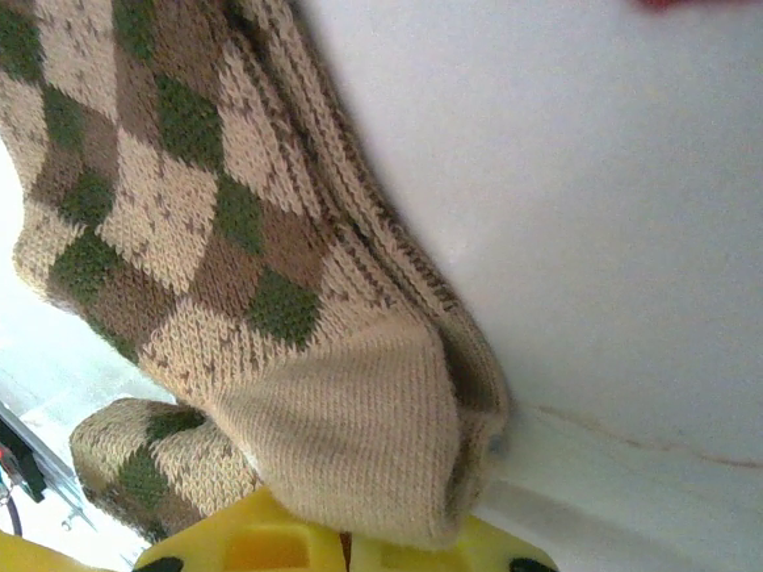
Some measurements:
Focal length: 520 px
Q: Current distance from fingertips to the checkered sock at [185, 237], in mm? Leave out the unit. If it isn't there, say 'n/a'.
A: 55
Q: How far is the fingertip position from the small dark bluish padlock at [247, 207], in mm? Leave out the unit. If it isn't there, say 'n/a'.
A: n/a
